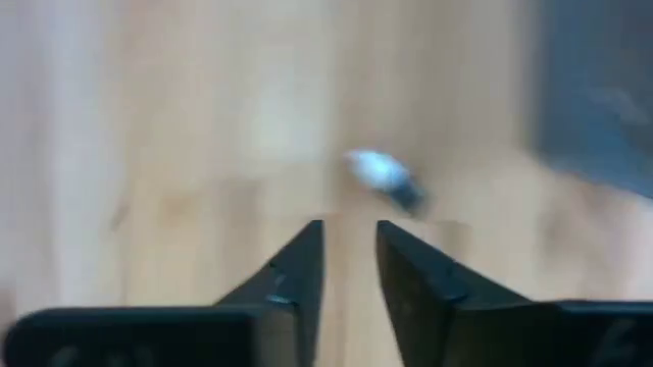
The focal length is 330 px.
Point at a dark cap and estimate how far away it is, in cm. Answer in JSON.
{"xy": [408, 196], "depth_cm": 20.6}
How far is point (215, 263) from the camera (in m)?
0.213
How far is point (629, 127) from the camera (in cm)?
19.5
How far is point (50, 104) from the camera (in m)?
0.200
